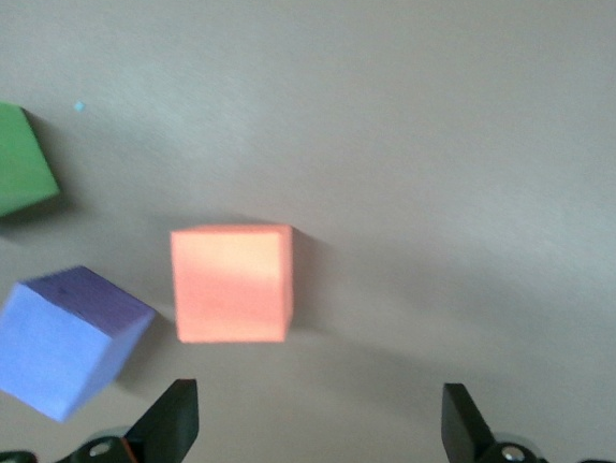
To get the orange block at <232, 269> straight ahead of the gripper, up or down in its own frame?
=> Move up.
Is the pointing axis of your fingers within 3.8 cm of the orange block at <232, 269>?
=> nope
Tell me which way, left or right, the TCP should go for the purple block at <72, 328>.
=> Pretty sure it's left.
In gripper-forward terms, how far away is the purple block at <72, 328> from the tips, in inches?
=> Close to 2.5 in.
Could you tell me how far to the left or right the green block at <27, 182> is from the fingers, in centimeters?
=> My estimate is 18.5 cm to the left.
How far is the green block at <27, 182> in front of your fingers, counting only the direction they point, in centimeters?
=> 9.6 cm ahead.
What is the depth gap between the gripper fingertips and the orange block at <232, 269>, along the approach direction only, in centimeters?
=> Still 6.2 cm.
